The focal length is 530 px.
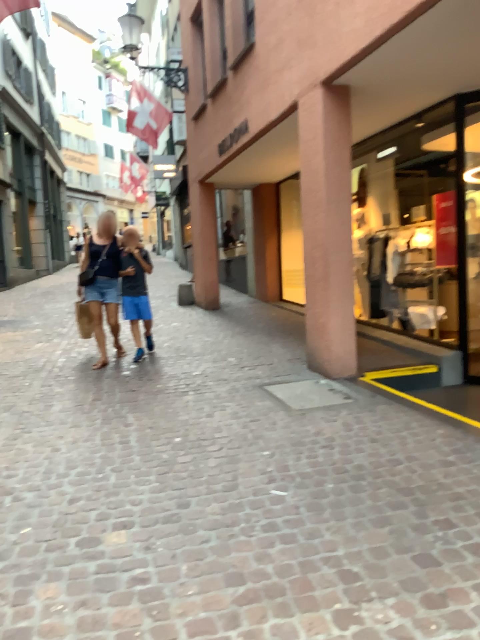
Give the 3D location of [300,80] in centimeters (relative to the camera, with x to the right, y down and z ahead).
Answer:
(57, -217, 490)

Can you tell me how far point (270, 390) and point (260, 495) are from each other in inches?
73.4

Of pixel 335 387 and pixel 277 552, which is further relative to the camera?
pixel 335 387

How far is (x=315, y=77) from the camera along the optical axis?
14.9 feet

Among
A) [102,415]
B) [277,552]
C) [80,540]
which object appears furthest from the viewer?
[102,415]

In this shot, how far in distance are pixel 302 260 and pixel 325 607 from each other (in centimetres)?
345

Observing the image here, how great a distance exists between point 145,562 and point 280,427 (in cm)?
164

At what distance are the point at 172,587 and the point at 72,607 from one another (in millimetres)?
368

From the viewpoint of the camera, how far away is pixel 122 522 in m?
2.50

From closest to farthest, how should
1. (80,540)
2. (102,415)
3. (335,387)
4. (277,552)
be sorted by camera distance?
1. (277,552)
2. (80,540)
3. (102,415)
4. (335,387)

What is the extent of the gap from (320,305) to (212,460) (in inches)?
85.6

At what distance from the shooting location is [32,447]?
3.47 meters

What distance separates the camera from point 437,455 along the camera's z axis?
121 inches

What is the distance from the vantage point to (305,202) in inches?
188

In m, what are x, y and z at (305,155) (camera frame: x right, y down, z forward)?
(0.61, -1.45, 4.84)

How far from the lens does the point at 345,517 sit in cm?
247

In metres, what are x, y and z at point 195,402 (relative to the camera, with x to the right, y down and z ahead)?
(-0.36, 0.73, 4.27)

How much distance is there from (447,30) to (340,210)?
1618 millimetres

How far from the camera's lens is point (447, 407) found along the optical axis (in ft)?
15.0

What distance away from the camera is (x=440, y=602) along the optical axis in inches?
73.5

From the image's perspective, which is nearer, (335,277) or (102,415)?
(102,415)

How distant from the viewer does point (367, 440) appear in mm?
3365

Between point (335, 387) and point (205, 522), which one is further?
point (335, 387)
